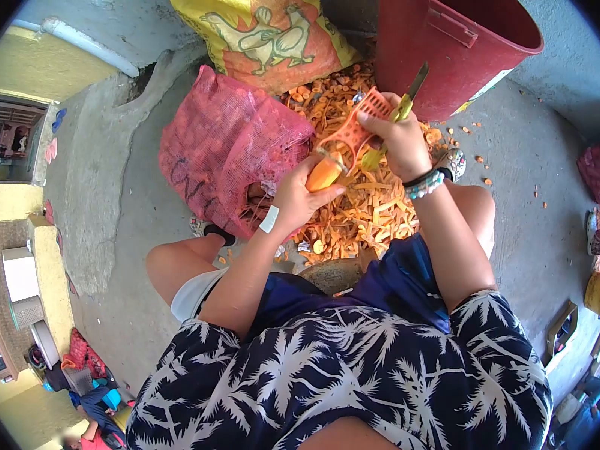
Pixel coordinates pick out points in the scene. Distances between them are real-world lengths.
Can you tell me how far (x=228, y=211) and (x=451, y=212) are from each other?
1.862 feet

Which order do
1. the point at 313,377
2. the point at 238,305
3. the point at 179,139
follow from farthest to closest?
the point at 179,139, the point at 238,305, the point at 313,377

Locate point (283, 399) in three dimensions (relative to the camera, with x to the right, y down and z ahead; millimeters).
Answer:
(-14, 142, 148)

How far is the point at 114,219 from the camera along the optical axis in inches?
39.34

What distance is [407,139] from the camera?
23.2 centimetres

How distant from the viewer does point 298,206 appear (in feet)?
1.02

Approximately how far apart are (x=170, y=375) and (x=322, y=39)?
863mm

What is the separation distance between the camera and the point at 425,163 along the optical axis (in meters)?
0.24

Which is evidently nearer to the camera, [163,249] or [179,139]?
[163,249]

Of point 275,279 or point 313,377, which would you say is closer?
point 313,377

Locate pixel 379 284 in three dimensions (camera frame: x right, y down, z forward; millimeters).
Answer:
(136, 101, 369)

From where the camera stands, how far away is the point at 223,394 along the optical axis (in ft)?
0.47

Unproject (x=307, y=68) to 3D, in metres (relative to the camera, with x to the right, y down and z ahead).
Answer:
(0.025, -0.516, 0.633)

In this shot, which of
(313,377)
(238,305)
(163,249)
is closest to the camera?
(313,377)

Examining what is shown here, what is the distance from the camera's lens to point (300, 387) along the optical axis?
158 mm

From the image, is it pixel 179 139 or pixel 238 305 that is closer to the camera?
pixel 238 305

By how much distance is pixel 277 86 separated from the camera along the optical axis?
68.8 cm

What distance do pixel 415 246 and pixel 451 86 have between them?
44.4cm

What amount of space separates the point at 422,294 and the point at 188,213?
875mm

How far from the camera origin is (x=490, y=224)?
0.967ft

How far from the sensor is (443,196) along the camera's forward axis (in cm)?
24.3

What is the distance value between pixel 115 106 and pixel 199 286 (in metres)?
1.46

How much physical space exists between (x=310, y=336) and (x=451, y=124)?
877 millimetres
